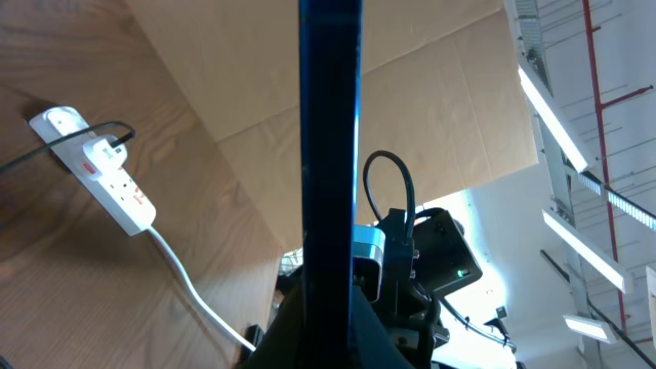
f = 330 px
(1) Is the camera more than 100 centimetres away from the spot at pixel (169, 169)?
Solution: No
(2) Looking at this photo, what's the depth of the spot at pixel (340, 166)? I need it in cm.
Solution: 6.1 centimetres
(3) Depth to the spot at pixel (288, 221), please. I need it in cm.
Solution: 105.0 centimetres
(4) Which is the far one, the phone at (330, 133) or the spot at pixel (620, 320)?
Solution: The spot at pixel (620, 320)
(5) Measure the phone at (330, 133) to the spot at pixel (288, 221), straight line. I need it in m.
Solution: 1.008 metres
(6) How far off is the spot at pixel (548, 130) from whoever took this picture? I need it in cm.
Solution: 338.6 centimetres
